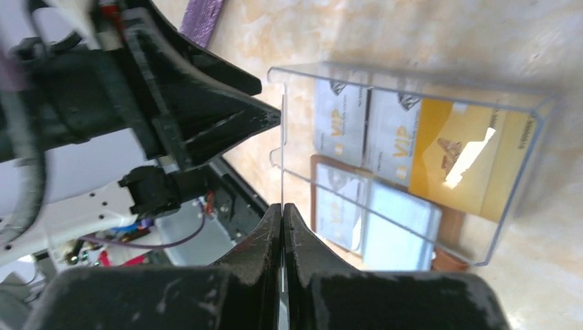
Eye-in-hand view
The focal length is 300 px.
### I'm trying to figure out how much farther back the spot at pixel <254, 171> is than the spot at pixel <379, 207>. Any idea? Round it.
7 inches

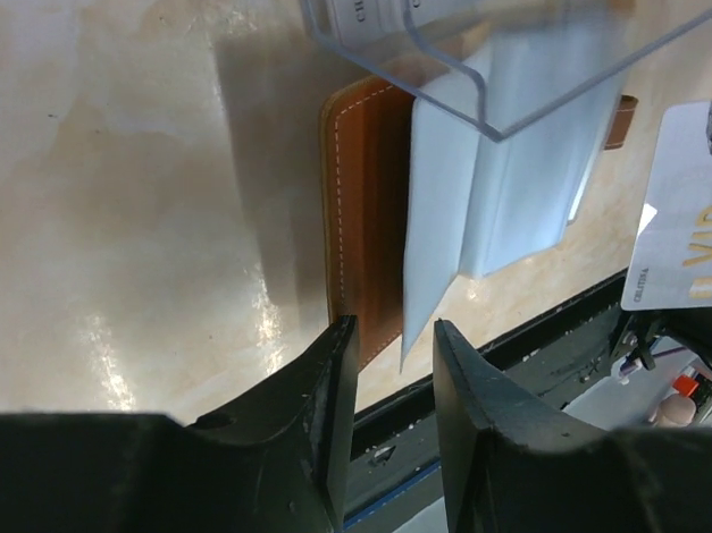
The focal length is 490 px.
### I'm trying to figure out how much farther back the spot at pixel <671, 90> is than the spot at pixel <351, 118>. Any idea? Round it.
5 inches

